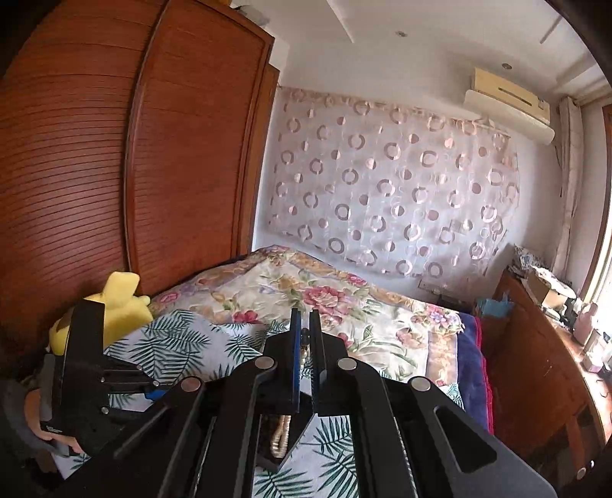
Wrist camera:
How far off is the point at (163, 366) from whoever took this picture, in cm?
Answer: approximately 34.9 centimetres
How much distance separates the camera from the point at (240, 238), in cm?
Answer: approximately 148.7 centimetres
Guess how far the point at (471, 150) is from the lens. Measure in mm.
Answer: approximately 1407 millimetres
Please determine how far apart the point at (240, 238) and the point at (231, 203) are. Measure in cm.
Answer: approximately 26.9 centimetres
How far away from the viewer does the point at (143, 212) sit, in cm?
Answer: approximately 78.2 centimetres
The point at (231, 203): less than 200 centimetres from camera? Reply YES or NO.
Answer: YES
